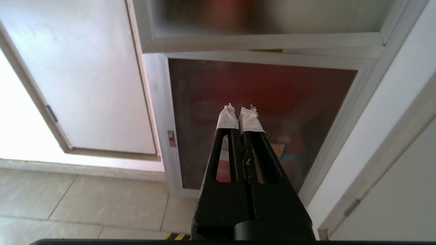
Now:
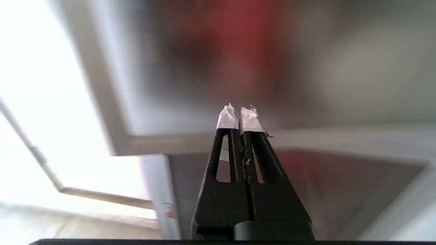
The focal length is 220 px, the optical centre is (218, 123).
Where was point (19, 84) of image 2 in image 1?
[34, 41]
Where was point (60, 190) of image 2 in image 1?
[66, 150]
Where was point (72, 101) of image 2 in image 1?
[82, 56]
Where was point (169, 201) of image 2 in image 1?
[172, 128]
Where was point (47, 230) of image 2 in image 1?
[55, 189]
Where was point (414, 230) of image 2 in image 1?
[356, 130]
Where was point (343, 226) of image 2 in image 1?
[309, 139]
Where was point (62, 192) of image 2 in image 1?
[68, 152]
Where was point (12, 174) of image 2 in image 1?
[22, 135]
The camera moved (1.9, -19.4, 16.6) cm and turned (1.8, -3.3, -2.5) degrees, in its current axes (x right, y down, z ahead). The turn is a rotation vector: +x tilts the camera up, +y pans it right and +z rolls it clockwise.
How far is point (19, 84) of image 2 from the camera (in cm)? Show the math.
Same point in image 1: (34, 41)
Lens distortion: small
Without the rotation = (34, 41) rotated by (-1.8, 3.3, 2.5) degrees = (60, 45)
Disparity in x = 60 - 19 = 41 px
Pixels from centre = 60 - 218 = -158 px
Depth = (focal length × move right - pixels from centre × move ahead) / disparity = (220 × 1.9 - (-158) × 16.6) / 41 = (418 - (-2622.8)) / 41 = 3040.8 / 41 = 74.2 cm
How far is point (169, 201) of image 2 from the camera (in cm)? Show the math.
Same point in image 1: (172, 128)
Lens distortion: small
Without the rotation = (172, 128) rotated by (-1.8, 3.3, 2.5) degrees = (185, 133)
Disparity in y = 133 - 201 = -68 px
Pixels from centre = 133 - 123 = 10 px
Depth = (focal length × move down - pixels from centre × move ahead) / disparity = (220 × (-19.4) - 10 × 16.6) / (-68) = (-4268 - 166) / (-68) = -4434 / (-68) = 65.2 cm
